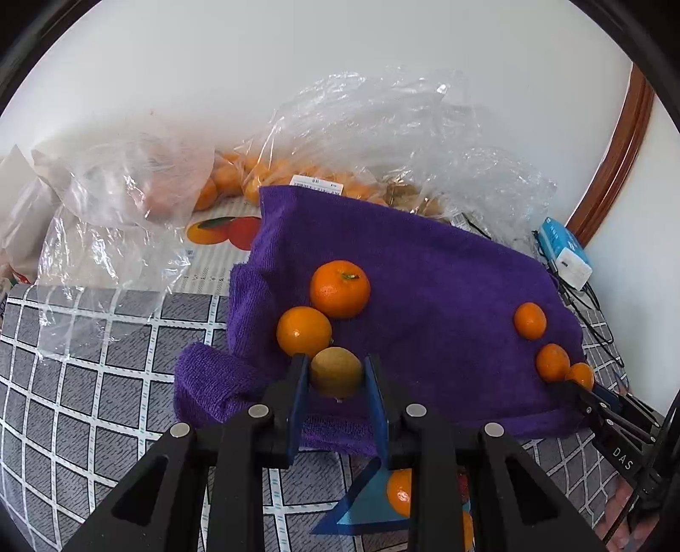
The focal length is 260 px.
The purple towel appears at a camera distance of 237 millimetres.
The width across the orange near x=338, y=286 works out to 41 millimetres.
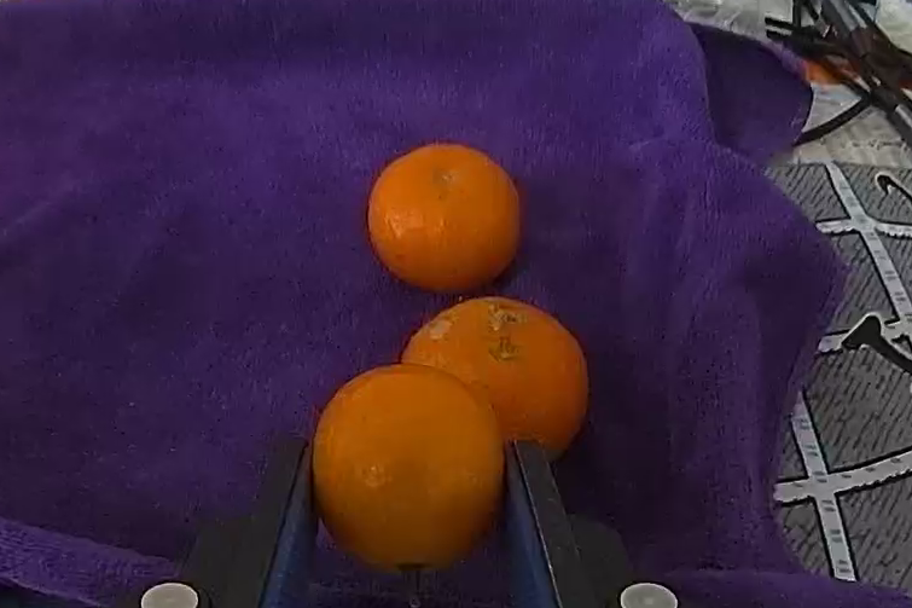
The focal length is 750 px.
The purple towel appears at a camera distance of 204 millimetres.
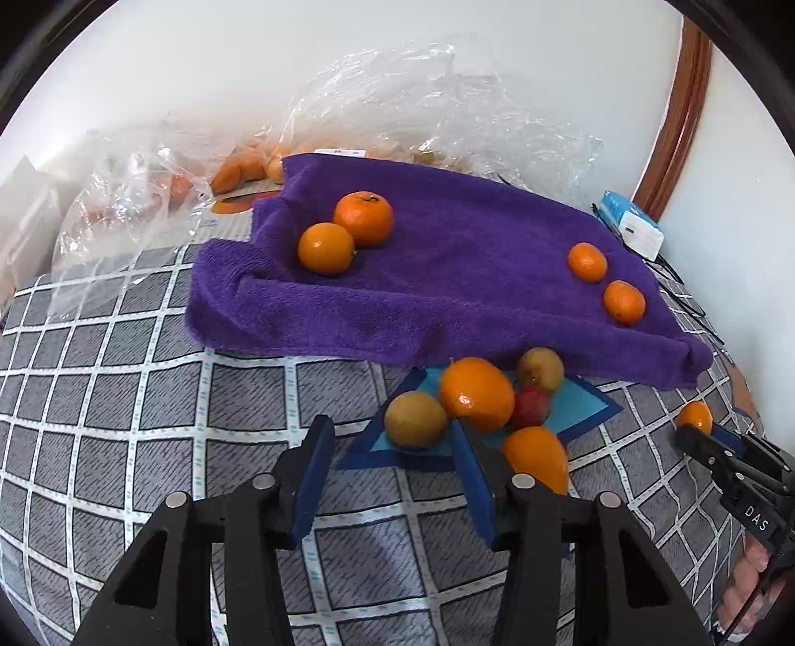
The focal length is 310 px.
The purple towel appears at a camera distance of 206 millimetres.
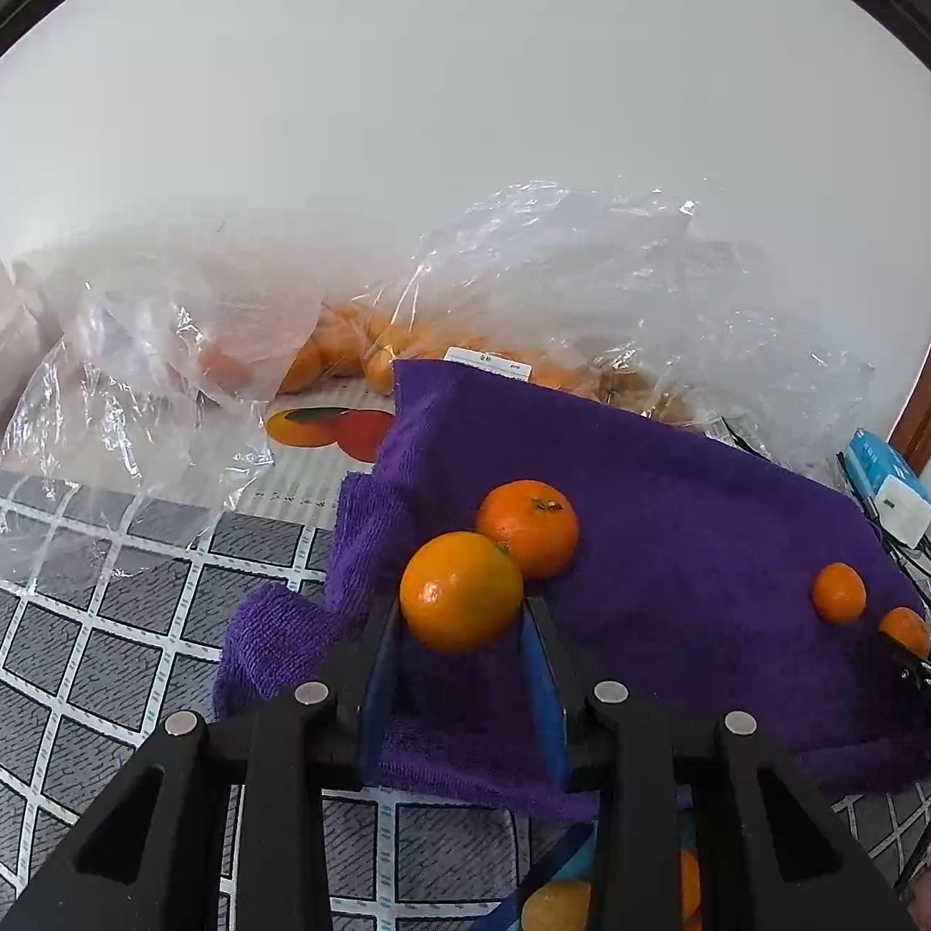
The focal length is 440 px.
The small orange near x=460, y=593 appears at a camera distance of 106 millimetres.
